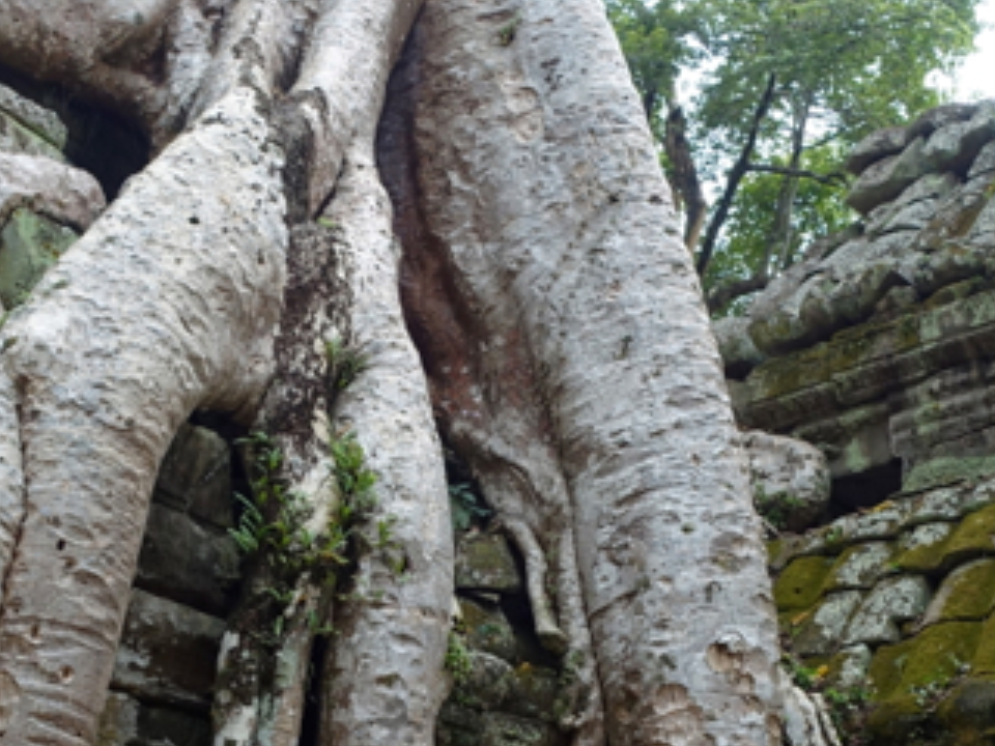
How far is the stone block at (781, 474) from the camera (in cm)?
691.8
